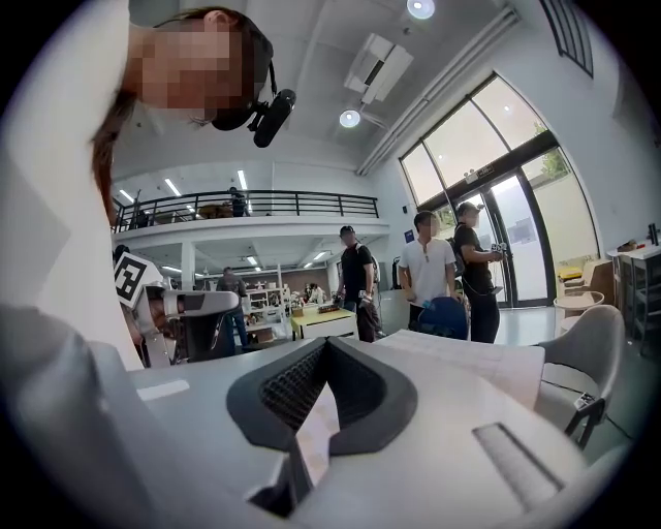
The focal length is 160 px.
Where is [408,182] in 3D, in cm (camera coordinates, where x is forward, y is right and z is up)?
(395.7, 229.7, 230.3)

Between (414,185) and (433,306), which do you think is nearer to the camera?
(433,306)

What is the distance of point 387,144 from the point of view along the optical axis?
3704 mm

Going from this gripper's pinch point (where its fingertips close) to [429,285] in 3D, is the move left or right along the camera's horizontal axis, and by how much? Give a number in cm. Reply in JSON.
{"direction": "right", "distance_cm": 90.9}

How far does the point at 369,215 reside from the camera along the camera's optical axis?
479.4cm

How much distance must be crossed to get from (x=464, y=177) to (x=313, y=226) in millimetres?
3682

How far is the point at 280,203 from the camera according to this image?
387.8 centimetres

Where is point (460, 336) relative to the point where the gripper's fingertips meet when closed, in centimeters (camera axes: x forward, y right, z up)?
(75.2, 94.4, -48.3)

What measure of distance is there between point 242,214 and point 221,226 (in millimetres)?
920

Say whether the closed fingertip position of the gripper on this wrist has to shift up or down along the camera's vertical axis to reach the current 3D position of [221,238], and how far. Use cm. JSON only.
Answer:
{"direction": "up", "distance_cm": 57.9}

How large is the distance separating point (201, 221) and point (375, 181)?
527.3 centimetres

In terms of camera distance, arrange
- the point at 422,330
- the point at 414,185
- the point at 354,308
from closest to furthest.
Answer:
the point at 422,330 < the point at 354,308 < the point at 414,185

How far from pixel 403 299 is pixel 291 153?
16.940 ft

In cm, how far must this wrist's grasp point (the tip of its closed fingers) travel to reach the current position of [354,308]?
179.8

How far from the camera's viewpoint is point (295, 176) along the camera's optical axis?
14.127ft

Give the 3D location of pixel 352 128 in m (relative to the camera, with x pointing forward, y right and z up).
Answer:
(4.149, 0.762, 4.345)

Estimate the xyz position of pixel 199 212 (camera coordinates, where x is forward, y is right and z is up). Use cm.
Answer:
(338.7, -349.1, 133.1)

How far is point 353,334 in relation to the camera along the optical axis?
1.008 meters

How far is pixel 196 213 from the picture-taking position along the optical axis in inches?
124.47

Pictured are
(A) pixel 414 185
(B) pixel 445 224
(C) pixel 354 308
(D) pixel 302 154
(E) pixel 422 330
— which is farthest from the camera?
(D) pixel 302 154

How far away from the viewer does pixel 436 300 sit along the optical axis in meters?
1.178

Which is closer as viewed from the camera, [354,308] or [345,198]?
[354,308]

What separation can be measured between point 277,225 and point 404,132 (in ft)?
13.920

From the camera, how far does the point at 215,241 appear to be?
122.63 inches

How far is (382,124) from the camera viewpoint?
3.426 metres

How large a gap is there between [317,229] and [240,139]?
383.9 centimetres

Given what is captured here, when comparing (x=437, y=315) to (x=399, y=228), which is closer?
(x=437, y=315)
